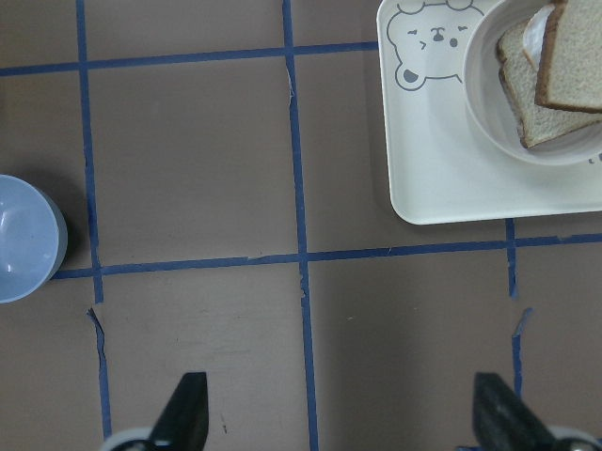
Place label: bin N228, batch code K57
Operator: Length of the straight line joining the spot at (x=154, y=222) and the plate at pixel (x=480, y=103)? A rough figure will do. Write numbers in words.
Robot: Forty centimetres.
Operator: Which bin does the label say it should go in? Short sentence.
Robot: It should go in bin N228.
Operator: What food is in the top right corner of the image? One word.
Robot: Bread
Operator: Are the camera and the plate at pixel (x=480, y=103) separated by more than 20 centimetres? Write 1 for yes and 0 for no.
Robot: 1
Operator: Find the distance between the spot at (x=233, y=185) and the camera. A rough figure will do. Write numbers in words.
Robot: Fifty centimetres.
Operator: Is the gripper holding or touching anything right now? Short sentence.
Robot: No, the gripper is open and nothing is between its fingers.
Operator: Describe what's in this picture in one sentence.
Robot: A gripper's view of a brown surface marked with a blue grid, with a white bear-print tray holding a dish of sliced bread at the top right and a pale round dish at the left edge.
